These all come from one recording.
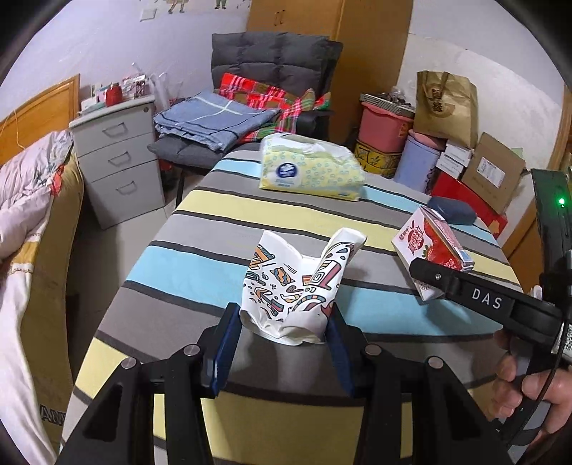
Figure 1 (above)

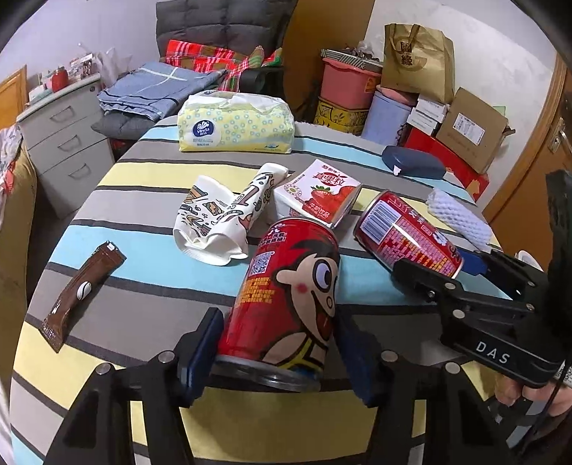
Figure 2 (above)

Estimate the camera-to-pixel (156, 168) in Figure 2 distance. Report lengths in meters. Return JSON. {"value_m": 0.213}
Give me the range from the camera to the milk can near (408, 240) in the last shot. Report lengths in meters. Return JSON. {"value_m": 0.141}
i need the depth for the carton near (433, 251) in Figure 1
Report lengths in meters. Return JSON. {"value_m": 0.164}
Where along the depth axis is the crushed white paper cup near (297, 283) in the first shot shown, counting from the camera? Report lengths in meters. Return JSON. {"value_m": 0.131}
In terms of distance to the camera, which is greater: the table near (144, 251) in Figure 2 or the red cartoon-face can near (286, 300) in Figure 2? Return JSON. {"value": "table"}
